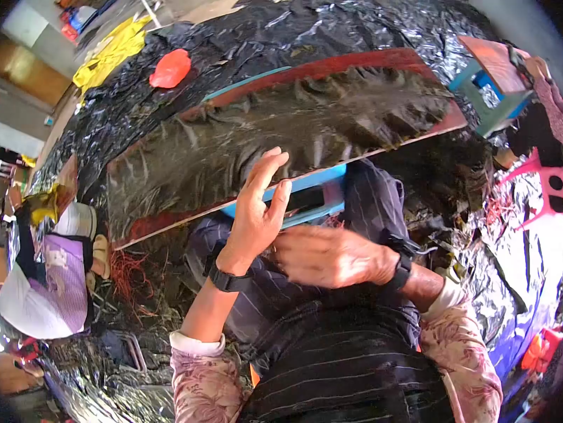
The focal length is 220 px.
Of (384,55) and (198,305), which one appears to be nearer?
(198,305)

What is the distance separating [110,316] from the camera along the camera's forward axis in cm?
83.9

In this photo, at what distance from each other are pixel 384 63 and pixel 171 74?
3.589ft

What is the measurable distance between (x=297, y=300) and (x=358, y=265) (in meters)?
0.189

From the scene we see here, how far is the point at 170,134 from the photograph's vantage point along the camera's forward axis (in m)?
0.423

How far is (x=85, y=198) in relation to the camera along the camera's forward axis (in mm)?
944

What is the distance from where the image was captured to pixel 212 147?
15.71 inches

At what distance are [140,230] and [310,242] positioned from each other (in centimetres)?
36.9

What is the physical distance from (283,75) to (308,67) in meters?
0.058

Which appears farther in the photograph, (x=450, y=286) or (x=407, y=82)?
(x=407, y=82)

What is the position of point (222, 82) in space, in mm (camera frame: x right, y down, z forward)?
(-299, -664, 946)

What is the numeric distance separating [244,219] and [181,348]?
214 millimetres

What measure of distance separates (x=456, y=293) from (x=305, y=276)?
24.6 centimetres

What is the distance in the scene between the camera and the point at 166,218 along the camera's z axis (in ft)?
1.297

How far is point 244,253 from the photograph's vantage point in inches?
10.68

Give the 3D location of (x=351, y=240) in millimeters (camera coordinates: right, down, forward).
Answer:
(89, 36, 265)

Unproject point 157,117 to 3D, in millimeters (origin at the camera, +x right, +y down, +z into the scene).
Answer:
(-690, -523, 983)

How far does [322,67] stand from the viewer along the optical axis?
15.24 inches

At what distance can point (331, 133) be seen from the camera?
36.5 centimetres

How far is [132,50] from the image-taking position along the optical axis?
3.522ft
